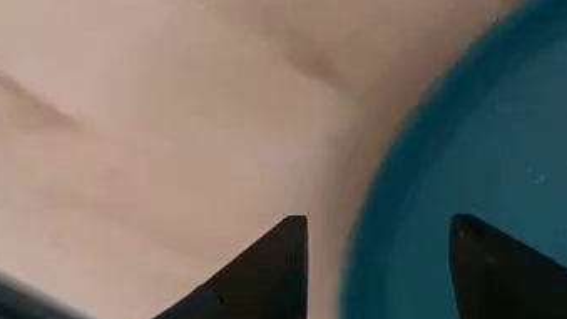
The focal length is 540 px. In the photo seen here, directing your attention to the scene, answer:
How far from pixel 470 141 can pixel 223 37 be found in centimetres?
6.6

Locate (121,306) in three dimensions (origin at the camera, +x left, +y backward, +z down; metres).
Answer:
(0.045, -0.158, 0.041)

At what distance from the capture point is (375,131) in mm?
137

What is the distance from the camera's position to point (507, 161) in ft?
0.435

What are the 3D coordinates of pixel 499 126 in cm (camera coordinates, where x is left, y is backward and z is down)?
(-5.4, -13.0, -0.8)

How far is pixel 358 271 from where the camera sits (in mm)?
141

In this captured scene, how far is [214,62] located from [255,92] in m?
0.012

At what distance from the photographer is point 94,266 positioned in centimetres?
15.3

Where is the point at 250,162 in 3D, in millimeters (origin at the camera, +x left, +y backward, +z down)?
(8, -141, 1)

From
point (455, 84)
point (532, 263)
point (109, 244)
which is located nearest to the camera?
point (532, 263)

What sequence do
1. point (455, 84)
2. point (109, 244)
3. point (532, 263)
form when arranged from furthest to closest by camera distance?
point (109, 244) > point (455, 84) > point (532, 263)

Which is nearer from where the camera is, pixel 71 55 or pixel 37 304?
pixel 71 55

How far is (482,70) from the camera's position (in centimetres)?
12.6

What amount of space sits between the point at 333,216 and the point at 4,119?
86mm

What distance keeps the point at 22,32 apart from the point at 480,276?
4.52 inches

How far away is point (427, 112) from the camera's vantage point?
0.130 m

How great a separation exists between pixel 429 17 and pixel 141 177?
0.083m

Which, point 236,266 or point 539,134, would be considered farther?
point 539,134

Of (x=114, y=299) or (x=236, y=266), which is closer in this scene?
(x=236, y=266)

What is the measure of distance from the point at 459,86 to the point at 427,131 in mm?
13

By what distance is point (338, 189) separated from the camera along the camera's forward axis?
14.3 centimetres

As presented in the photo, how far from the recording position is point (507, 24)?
12.1 centimetres

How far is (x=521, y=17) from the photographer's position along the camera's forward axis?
0.120 meters
